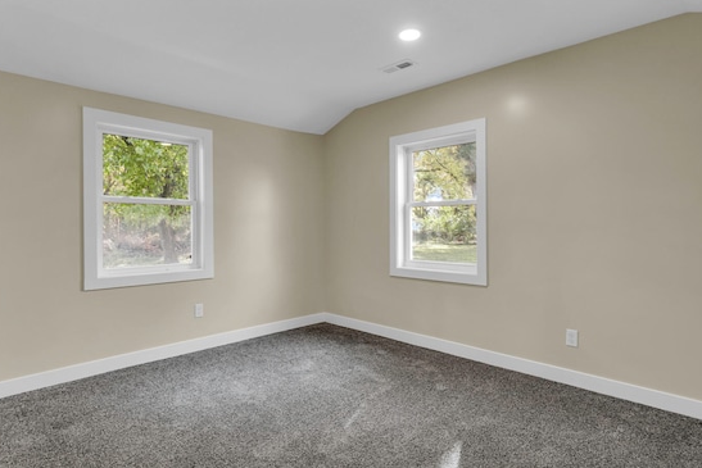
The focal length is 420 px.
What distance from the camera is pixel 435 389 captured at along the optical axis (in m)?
3.05

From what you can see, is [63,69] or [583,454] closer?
[583,454]

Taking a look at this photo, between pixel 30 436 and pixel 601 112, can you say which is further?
pixel 601 112

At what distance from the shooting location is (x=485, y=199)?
360cm

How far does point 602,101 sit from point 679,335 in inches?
63.7

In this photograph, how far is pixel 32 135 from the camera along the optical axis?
3.07m

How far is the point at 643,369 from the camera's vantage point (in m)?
2.79

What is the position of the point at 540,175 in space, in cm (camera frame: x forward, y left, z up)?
(327, -147, 46)

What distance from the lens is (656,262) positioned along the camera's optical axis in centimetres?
273

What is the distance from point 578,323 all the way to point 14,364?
406 centimetres

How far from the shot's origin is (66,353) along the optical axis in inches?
127

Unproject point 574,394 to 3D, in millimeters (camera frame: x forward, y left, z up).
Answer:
(2936, -1556, -1118)

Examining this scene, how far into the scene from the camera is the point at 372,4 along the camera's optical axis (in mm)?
2504

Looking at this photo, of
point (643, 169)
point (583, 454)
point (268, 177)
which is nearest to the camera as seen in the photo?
point (583, 454)

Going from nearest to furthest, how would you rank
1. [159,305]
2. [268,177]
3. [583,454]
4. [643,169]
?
[583,454]
[643,169]
[159,305]
[268,177]

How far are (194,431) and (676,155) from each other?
133 inches

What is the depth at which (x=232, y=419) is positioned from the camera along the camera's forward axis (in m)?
2.59

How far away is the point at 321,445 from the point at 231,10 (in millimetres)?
2570

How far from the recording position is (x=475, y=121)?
3631 mm

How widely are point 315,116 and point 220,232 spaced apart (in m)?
1.63

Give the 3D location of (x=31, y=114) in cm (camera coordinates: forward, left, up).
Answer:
(306, 233, 87)

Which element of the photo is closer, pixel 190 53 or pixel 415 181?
pixel 190 53

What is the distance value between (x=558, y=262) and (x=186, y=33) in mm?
3121
